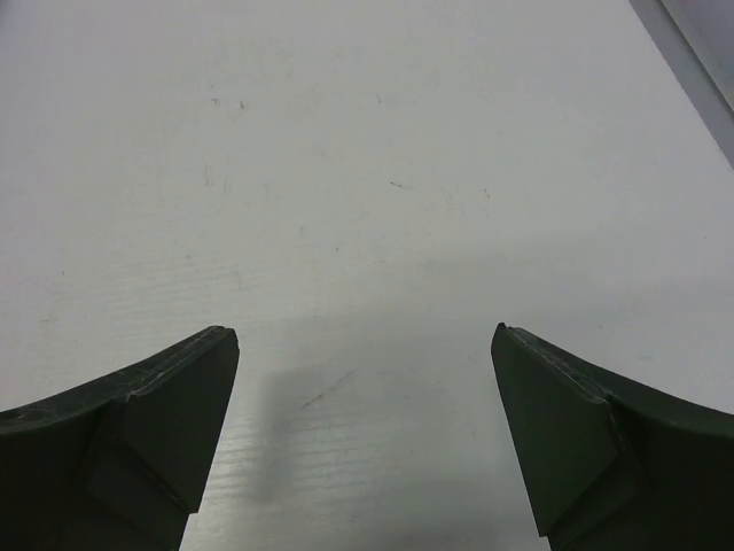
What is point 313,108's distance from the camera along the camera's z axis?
24.8 cm

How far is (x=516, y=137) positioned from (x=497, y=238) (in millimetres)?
64

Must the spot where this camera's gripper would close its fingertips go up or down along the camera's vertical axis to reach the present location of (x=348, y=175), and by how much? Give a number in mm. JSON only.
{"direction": "up", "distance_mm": 68}

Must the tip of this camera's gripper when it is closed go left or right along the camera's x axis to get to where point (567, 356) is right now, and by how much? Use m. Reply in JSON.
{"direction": "right", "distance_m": 0.052}

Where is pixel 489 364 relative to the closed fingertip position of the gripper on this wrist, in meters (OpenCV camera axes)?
(0.054, 0.018, 0.034)

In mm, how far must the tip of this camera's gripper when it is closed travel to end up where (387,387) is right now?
42

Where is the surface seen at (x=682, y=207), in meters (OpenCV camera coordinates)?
(0.155, -0.032, 0.217)

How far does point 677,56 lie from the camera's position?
26.7cm

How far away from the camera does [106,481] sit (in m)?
0.08

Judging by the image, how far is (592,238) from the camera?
209mm

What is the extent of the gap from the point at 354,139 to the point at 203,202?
0.08m

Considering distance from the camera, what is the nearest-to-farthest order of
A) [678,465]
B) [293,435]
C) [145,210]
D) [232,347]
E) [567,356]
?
[678,465], [567,356], [232,347], [293,435], [145,210]

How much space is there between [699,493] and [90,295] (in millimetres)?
219

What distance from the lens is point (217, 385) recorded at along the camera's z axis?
0.433 feet

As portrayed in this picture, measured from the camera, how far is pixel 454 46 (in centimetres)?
27.0

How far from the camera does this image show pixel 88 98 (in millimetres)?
253

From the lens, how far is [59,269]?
0.673 feet

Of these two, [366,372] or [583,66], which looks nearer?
[366,372]

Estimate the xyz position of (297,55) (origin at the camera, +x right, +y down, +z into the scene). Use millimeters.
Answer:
(-40, -130, 267)

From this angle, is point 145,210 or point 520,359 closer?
point 520,359

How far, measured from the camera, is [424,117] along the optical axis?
244 millimetres

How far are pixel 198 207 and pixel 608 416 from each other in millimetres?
196

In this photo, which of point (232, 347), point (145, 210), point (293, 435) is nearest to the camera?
point (232, 347)

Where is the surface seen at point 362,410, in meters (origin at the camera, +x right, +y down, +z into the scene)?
(-0.001, 0.053, 0.176)

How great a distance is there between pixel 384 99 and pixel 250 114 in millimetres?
74

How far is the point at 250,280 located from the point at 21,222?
12.0 cm

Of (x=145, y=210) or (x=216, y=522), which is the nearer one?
(x=216, y=522)
